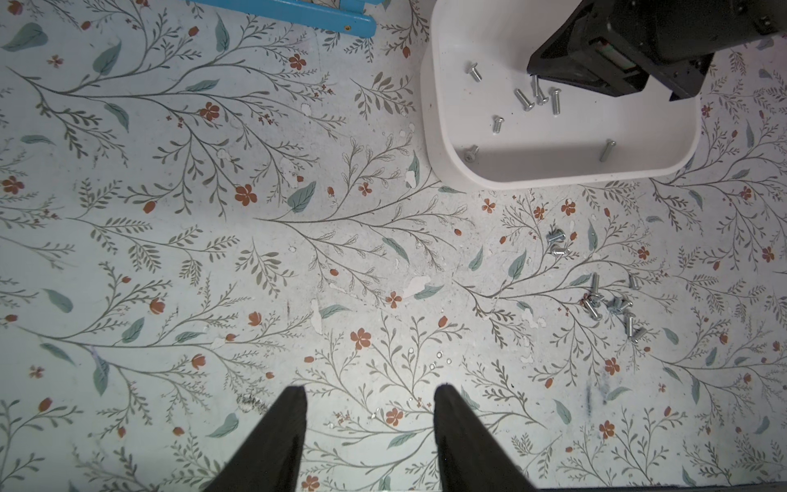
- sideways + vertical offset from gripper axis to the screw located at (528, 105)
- right by 15.7 cm; up by 8.0 cm
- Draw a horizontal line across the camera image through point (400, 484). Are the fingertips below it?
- no
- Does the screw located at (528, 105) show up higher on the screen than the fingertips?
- yes
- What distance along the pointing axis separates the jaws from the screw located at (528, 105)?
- 25.0 cm
